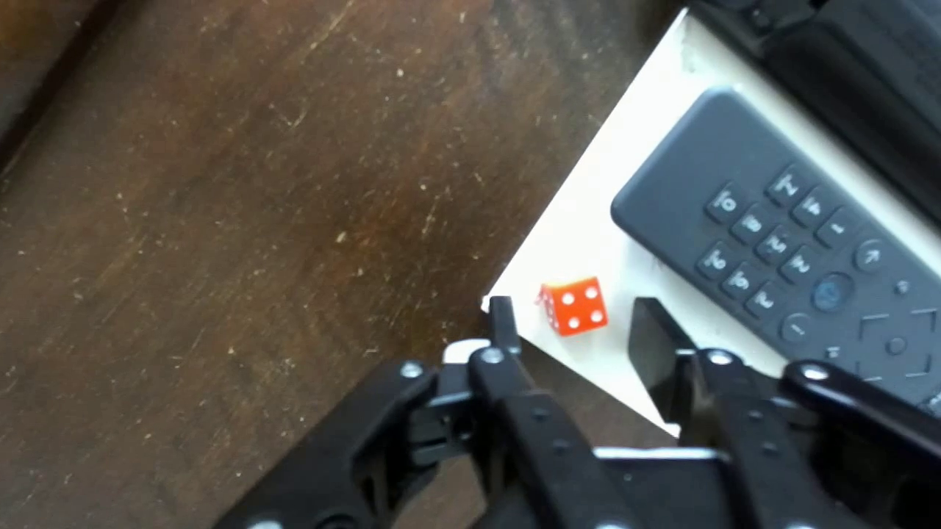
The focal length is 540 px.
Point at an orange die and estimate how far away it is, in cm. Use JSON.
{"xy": [575, 308], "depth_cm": 15.7}
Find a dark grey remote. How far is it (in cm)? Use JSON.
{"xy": [801, 235], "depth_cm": 14.8}
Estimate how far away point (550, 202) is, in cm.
17.4
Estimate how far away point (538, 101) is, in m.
0.171
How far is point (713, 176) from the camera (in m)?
0.143
